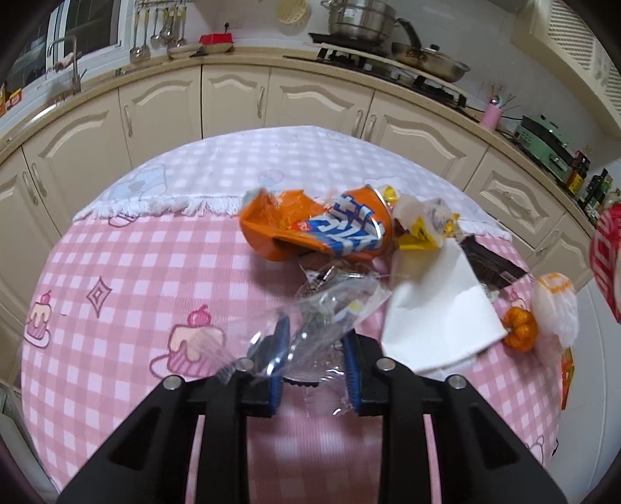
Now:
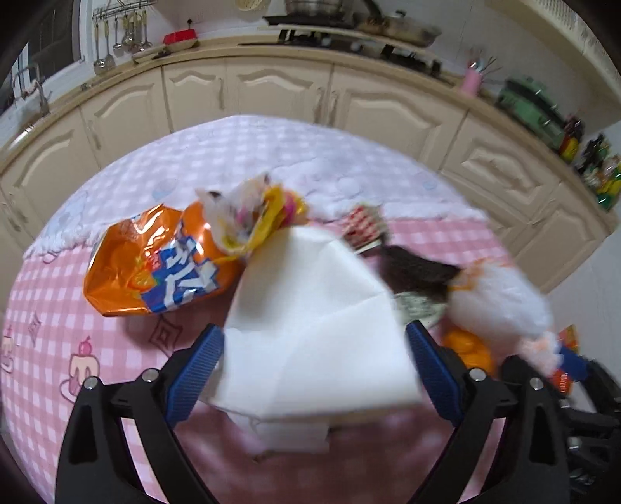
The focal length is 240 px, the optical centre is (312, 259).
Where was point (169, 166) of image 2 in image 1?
[266, 159]
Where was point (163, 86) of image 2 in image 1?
[201, 85]
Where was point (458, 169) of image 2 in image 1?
[477, 197]
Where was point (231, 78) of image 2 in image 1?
[273, 88]
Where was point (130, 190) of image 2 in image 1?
[226, 172]
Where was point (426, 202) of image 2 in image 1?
[473, 222]
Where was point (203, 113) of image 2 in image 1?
[239, 118]
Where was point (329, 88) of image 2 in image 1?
[368, 112]
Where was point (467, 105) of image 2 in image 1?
[489, 140]
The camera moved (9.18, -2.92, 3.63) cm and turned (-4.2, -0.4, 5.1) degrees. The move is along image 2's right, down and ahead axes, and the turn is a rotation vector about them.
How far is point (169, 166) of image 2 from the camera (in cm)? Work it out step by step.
Match in image 1: (266, 159)
Lens distortion: too large to triangulate
Depth by eye ≈ 21.2 cm
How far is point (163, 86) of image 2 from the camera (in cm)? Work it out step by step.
Match in image 1: (201, 85)
Lens distortion: too large to triangulate
Depth by eye ≈ 71.5 cm
